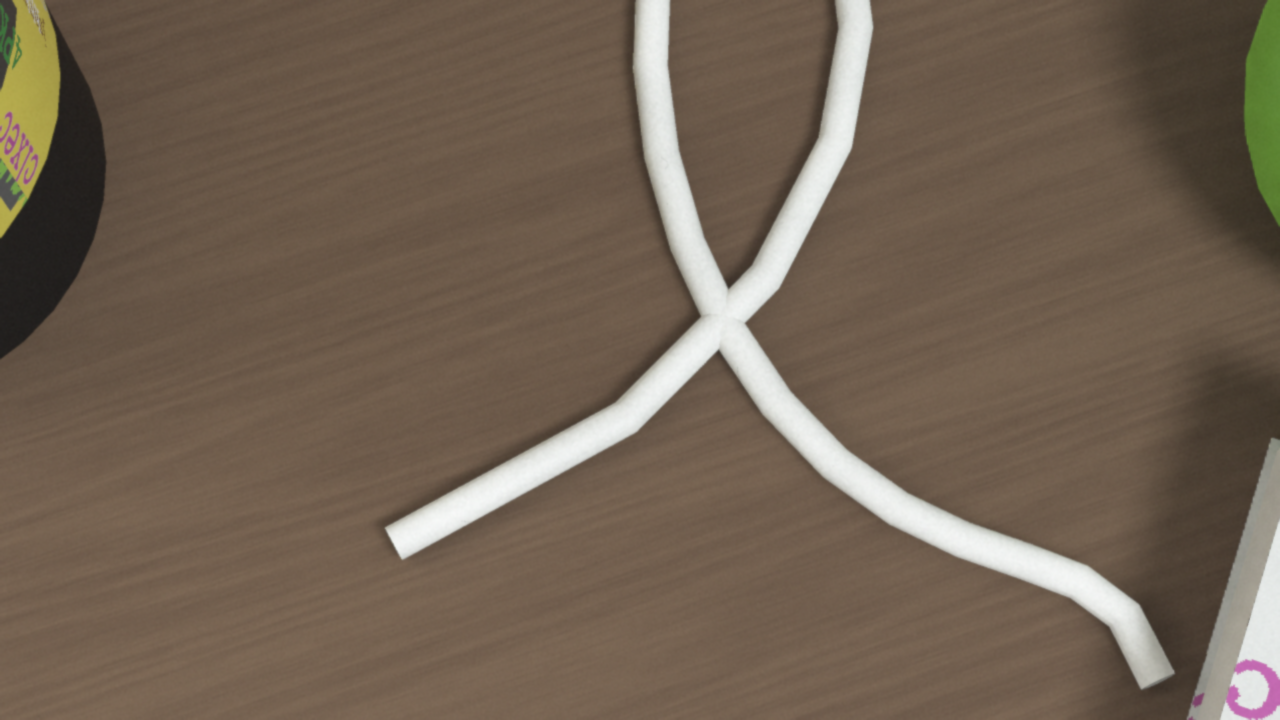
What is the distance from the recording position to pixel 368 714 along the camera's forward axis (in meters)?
0.441

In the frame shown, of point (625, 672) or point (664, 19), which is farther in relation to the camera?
point (664, 19)

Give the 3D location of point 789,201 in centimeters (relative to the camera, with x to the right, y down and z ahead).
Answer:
(2.7, -2.9, 46.3)

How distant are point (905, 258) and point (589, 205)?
0.193 feet

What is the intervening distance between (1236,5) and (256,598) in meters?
0.213

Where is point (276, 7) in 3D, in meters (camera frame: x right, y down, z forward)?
(-0.069, -0.067, 0.480)

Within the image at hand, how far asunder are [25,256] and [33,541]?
0.169ft

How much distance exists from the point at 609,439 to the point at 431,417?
3.3cm

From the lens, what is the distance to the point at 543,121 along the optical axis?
47.4cm

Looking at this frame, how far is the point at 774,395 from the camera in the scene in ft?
1.481

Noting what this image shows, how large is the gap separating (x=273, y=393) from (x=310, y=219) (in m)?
0.034

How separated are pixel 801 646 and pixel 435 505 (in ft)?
0.226

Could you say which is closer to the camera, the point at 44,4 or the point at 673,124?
the point at 44,4

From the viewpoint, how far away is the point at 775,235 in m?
0.461

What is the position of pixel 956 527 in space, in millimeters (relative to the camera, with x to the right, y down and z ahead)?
(55, 29, 445)

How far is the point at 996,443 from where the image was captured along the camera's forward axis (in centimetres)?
45.6

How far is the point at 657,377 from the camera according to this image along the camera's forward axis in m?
0.453

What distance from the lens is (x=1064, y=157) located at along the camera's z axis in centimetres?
47.2

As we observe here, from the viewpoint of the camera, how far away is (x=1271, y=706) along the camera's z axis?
408mm

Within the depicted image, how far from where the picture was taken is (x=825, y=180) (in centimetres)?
46.4
